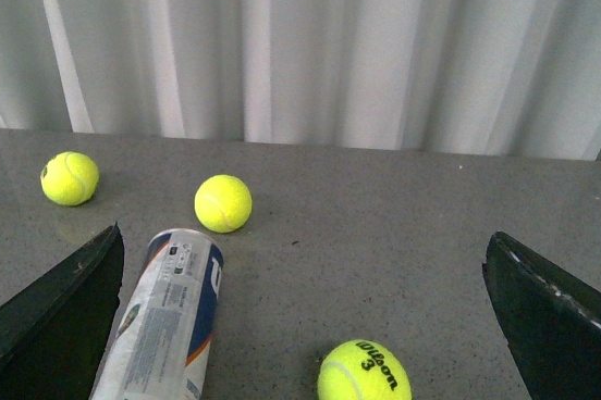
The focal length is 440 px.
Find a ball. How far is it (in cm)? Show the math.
Pixel: (359, 372)
Edges: (320, 369), (404, 369)
Size in pixels = 404 - 320 = 84 px
Physical size ≈ 6.1 cm
Distance from the camera = focal length × physical size / size in pixels = 440 × 6.1 / 84 = 32.0 cm
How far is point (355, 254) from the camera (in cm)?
49.2
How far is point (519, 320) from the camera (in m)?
0.087
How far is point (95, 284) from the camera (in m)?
0.085
